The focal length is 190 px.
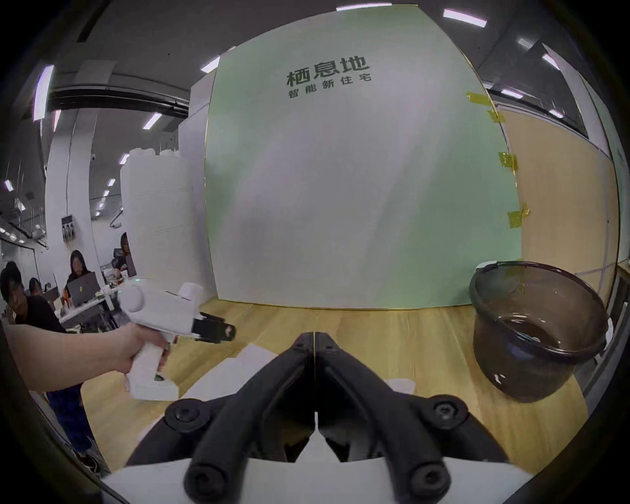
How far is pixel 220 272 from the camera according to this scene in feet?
2.317

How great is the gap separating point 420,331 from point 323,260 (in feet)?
1.127

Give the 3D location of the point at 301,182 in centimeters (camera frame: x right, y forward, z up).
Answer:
(-4.2, 55.0, 21.4)

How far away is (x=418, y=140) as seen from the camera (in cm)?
42.1

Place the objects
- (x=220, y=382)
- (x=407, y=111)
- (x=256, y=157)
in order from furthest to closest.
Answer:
(x=256, y=157), (x=407, y=111), (x=220, y=382)

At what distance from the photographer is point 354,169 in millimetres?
495

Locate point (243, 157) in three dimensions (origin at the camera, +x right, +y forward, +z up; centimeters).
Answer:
(-26.4, 60.1, 35.0)

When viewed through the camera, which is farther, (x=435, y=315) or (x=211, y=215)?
(x=211, y=215)

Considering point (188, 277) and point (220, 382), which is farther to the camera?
point (188, 277)

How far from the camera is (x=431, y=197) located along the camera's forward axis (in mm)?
437

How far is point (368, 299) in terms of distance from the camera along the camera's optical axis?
0.533 m

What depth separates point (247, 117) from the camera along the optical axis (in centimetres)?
57.6

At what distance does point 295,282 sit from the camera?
60.3 centimetres

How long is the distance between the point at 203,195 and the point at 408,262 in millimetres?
850

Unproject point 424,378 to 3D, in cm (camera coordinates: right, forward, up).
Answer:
(20.9, 26.3, -24.0)

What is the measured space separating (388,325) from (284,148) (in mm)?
620

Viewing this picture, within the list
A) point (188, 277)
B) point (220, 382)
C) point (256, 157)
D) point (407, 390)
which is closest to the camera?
point (407, 390)

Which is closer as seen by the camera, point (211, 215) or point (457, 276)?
point (457, 276)

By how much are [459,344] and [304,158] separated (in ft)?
2.170

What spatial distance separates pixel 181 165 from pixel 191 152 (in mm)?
330

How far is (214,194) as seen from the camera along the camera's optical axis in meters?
0.661

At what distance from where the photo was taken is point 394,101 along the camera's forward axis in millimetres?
419

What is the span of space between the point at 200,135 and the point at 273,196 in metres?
0.719
